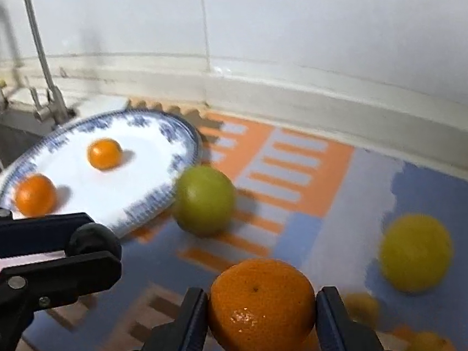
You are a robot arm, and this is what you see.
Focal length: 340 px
As seen in the photo, which lies farther from the camera: the yellow fruit @ (416, 249) or the lemon @ (202, 209)? Reply in plain English. Seen from the camera, of the yellow fruit @ (416, 249) and the lemon @ (202, 209) the further one is the lemon.
Width of the lemon @ (202, 209) please. Reply in plain English. The breadth of the lemon @ (202, 209) is about 1.7 inches.
What's the depth to the blue-rimmed white plate @ (160, 145)? Reply in plain English. The range from the camera to the blue-rimmed white plate @ (160, 145) is 13.0 inches.
